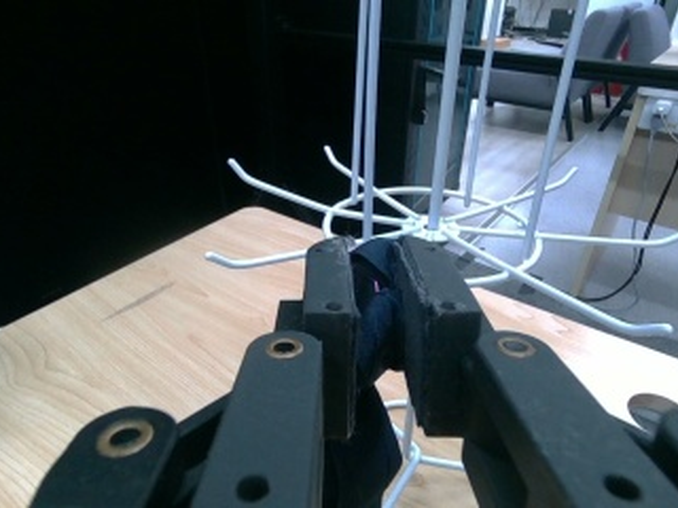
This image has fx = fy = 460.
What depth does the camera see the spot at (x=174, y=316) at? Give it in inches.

roughly 18.6 in

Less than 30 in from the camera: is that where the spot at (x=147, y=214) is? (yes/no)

no

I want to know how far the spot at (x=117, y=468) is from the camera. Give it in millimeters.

roughly 52 mm

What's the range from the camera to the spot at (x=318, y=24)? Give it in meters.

roughly 1.344 m

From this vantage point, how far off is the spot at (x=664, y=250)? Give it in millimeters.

roughly 1833 mm

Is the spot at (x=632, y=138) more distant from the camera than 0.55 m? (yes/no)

yes

